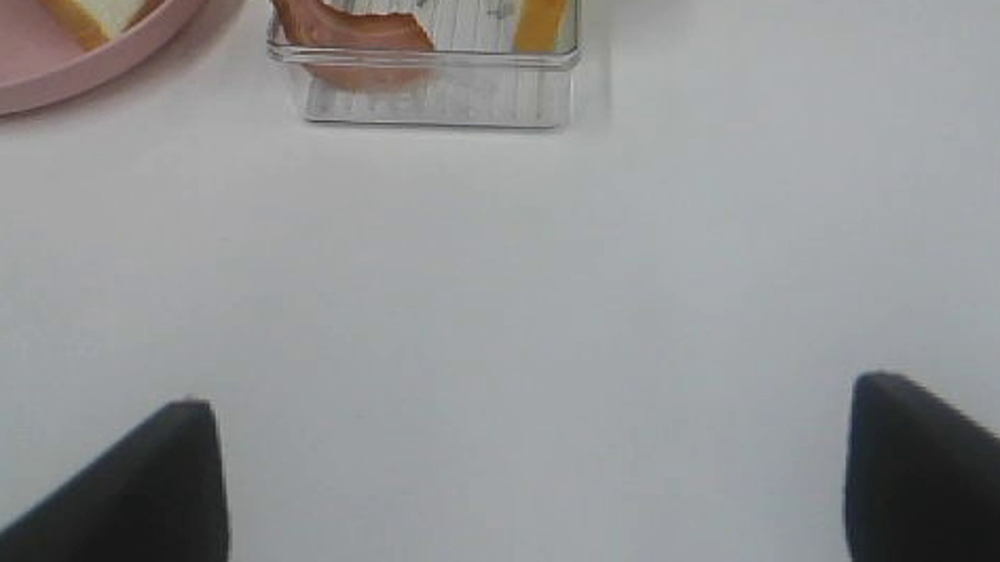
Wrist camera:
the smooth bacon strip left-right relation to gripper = left
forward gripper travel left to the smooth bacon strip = 34.5 centimetres
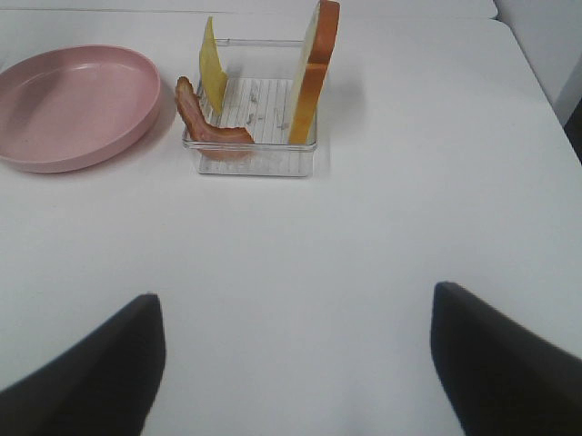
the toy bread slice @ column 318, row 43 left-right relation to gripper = right
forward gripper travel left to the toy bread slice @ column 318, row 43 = 33.2 centimetres
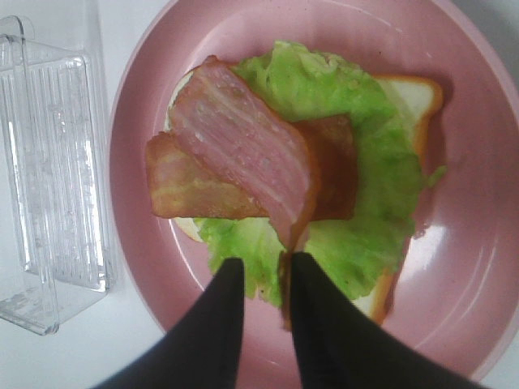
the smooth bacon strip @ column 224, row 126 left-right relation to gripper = left
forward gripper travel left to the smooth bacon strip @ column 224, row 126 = 7.6 centimetres
